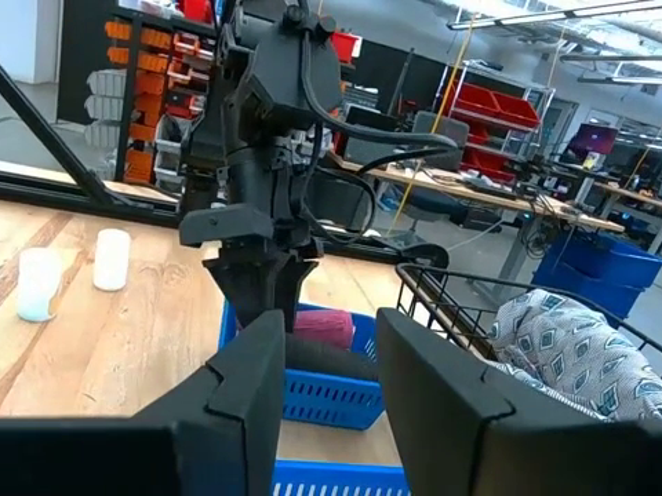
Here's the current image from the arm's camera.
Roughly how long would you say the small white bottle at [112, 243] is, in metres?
0.069
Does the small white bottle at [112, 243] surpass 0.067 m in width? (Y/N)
N
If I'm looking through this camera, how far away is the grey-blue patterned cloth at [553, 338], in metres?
0.379
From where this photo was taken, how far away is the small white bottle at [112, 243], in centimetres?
47.6
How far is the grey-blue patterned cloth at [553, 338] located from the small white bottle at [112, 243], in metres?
0.435
